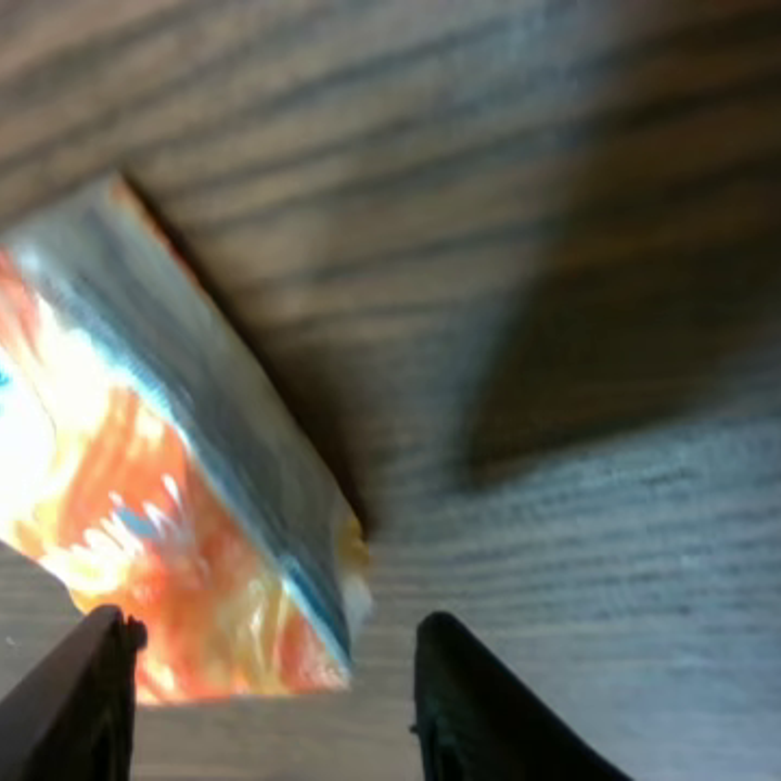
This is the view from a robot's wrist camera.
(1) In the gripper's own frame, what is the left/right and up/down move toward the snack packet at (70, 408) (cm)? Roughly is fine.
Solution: Needs 3 cm left and 3 cm up to point at the snack packet at (70, 408).
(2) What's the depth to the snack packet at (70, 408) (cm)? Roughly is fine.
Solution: It's roughly 9 cm from the lens.
